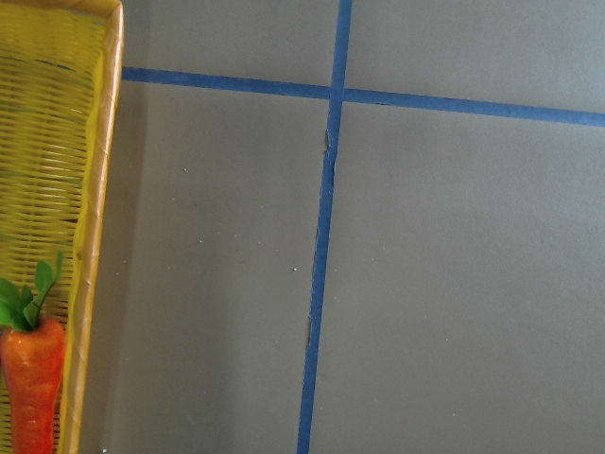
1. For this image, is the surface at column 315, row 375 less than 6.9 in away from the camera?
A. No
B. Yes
A
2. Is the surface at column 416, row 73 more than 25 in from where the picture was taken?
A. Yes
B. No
B
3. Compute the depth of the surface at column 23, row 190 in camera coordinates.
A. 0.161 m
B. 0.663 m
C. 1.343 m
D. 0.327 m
D
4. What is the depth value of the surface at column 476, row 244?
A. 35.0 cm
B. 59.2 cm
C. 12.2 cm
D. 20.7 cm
A
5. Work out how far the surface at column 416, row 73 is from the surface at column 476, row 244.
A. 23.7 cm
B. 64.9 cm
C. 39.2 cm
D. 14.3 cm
D
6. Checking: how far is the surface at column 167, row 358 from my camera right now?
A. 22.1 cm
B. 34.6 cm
B
